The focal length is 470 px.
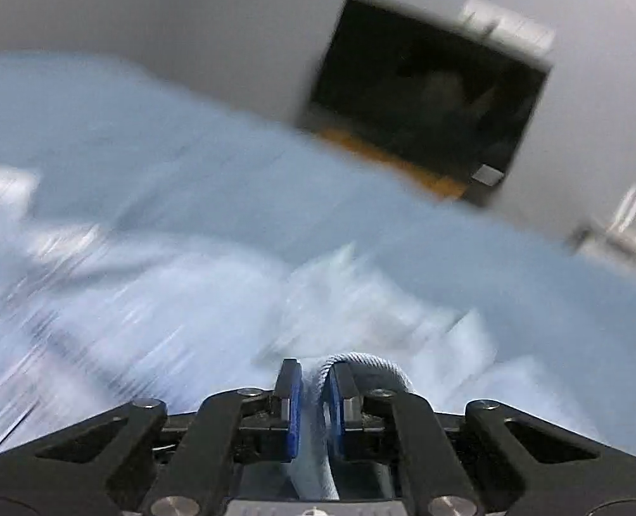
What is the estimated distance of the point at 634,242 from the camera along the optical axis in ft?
4.678

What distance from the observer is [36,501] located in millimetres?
50

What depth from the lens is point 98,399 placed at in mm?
228

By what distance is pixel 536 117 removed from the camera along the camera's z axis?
152.8 centimetres

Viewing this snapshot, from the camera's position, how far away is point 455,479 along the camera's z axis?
6.4cm

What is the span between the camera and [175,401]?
0.824 feet

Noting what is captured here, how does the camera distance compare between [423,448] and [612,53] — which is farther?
[612,53]

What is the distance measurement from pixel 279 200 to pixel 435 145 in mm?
1230

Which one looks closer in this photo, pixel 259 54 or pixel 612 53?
pixel 612 53

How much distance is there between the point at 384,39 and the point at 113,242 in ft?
4.872

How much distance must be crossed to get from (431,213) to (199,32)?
5.740ft

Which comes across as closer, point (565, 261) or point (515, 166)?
point (565, 261)

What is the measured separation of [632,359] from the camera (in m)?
0.473

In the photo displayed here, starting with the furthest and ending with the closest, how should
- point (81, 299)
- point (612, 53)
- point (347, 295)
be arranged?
point (612, 53) > point (347, 295) > point (81, 299)

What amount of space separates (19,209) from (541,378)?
18.06 inches

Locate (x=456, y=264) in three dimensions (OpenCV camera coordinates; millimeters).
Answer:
(165, 8, 550)

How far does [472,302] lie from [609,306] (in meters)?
0.277

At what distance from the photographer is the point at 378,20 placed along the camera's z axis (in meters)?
1.540

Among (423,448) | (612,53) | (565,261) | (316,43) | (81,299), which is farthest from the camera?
(316,43)

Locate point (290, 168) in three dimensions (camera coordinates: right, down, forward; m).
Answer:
(-0.038, -0.124, 0.649)

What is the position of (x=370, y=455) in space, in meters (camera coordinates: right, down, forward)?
(0.011, 0.041, 0.093)

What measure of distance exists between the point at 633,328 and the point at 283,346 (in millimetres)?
509

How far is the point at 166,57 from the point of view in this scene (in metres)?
2.052
